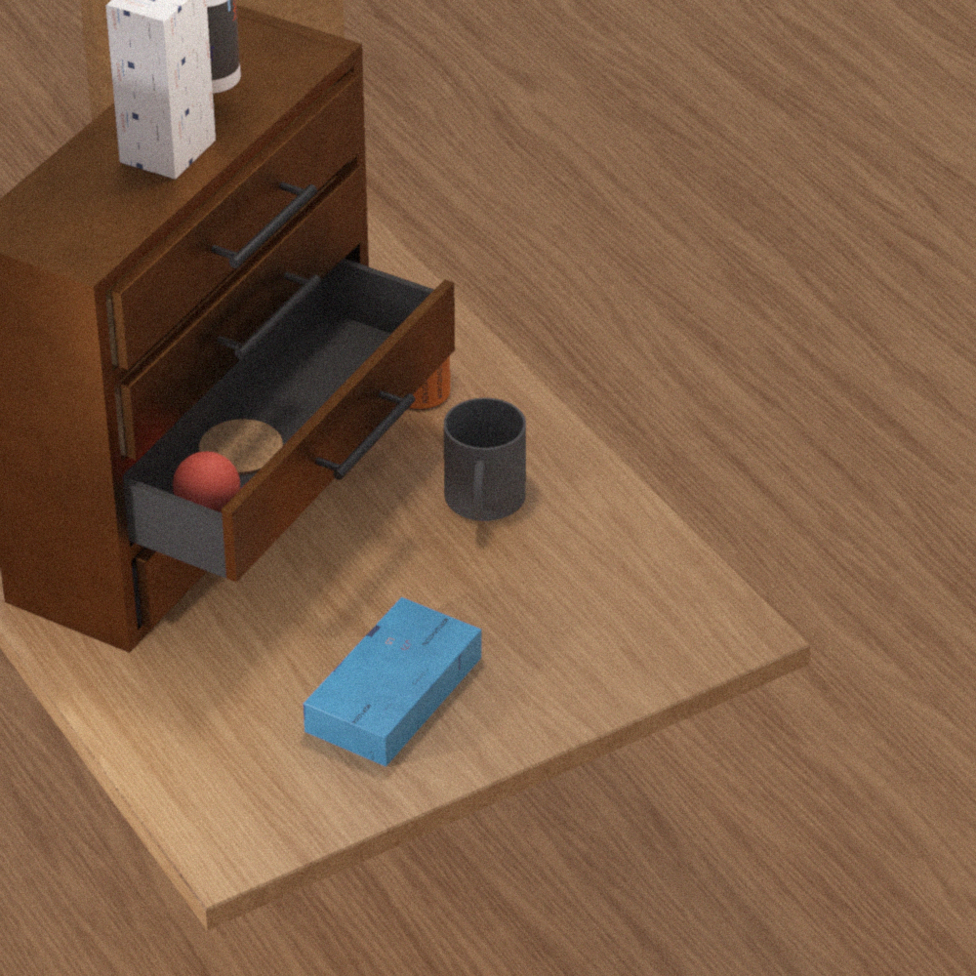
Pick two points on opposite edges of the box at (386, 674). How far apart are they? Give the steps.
Actual size ≈ 10.3 cm
Edge pixels: (355, 647), (431, 714)
Apparent size = sqrt((431 - 355)^2 + (714 - 647)^2) = 101 px
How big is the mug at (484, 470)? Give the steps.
Actual size ≈ 13.1 cm
Edge pixels: (484, 397), (484, 520)
Apparent size = 520 - 397 = 123 px
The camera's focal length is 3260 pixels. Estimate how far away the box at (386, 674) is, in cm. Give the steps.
Distance = focal length * actual size / apparent size = 3260 * 10.3 / 101 = 332.5 cm
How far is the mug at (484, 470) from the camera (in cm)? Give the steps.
Distance = focal length * actual size / apparent size = 3260 * 13.1 / 123 = 347.2 cm
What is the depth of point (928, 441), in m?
4.605
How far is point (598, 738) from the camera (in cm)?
320.4
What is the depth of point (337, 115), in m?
3.293
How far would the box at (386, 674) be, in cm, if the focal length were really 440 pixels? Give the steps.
Distance = focal length * actual size / apparent size = 440 * 10.3 / 101 = 44.9 cm
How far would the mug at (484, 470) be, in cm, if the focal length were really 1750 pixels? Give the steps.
Distance = focal length * actual size / apparent size = 1750 * 13.1 / 123 = 186.4 cm
